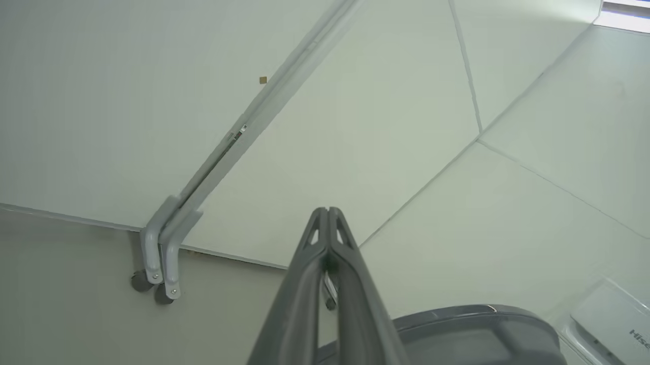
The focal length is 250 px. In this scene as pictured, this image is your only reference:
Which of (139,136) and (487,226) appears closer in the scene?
(139,136)

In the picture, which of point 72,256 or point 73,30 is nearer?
point 73,30

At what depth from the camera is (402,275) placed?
111.8cm

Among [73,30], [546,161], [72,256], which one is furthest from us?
[546,161]

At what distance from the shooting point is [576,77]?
3.016ft

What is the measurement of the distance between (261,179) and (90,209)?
47.2cm

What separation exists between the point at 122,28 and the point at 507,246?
1.307 metres

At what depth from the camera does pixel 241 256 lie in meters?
0.978

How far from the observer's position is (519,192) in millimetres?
933

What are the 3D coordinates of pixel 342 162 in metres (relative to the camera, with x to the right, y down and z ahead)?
(0.064, -0.051, 0.892)

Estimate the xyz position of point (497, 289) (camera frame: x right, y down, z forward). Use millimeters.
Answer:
(627, 409, 882)

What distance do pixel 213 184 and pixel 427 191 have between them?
91.2 centimetres

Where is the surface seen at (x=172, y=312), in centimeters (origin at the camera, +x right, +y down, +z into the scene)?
(-45.7, 40.8, 73.0)

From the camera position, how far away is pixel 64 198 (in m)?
0.610

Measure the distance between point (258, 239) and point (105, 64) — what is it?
2.278ft

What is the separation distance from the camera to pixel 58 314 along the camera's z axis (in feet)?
1.728

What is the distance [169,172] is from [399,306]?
40.98 inches

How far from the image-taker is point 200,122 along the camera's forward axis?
0.674 meters

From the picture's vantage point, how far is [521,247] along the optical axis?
2.881ft

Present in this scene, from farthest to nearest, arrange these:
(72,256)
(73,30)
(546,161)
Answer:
(546,161), (72,256), (73,30)

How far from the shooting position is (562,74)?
0.951m

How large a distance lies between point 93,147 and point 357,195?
2.768 ft

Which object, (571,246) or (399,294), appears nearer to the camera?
(571,246)
